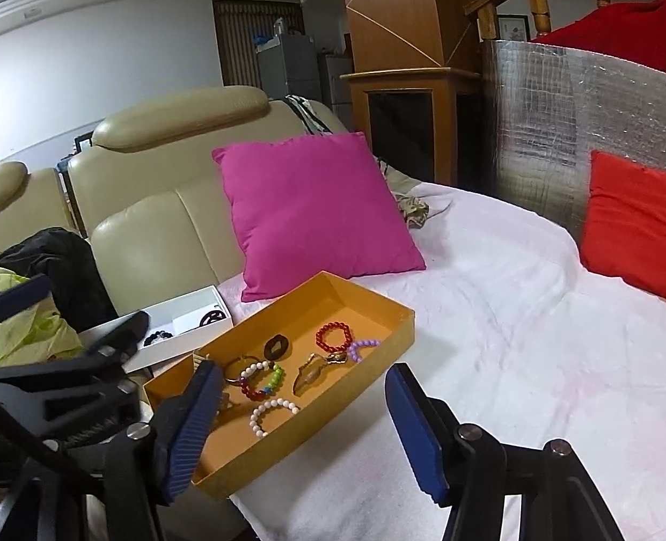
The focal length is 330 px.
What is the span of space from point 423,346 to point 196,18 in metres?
4.73

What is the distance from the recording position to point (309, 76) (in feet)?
13.31

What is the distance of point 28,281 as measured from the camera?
150 mm

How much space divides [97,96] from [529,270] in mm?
4224

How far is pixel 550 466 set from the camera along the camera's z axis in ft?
0.22

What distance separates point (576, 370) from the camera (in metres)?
0.39

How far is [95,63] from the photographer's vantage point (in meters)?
2.49

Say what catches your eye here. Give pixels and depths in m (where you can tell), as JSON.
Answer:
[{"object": "pink cushion", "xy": [320, 212], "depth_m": 0.644}, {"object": "orange tray", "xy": [349, 394], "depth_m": 0.399}, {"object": "red cushion", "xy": [636, 223]}, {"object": "white bead bracelet", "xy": [271, 415]}, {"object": "white box", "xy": [187, 308], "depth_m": 0.622}, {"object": "red bead bracelet", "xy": [334, 336]}]

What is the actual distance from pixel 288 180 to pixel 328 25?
550.1cm

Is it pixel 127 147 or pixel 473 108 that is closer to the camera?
pixel 127 147

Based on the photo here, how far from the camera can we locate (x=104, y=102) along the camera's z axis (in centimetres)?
277.6

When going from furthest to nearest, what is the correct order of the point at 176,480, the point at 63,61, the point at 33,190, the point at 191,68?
1. the point at 191,68
2. the point at 63,61
3. the point at 33,190
4. the point at 176,480

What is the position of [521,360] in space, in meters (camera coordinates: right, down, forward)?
(0.291, 0.133, 0.430)

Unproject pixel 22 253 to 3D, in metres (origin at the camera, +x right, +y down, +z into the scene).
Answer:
(-0.617, -0.040, 0.440)

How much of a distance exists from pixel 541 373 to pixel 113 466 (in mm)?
512

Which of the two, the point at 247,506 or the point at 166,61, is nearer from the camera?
the point at 247,506

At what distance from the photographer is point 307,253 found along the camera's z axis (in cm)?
62.6

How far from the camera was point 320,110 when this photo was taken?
1082 mm
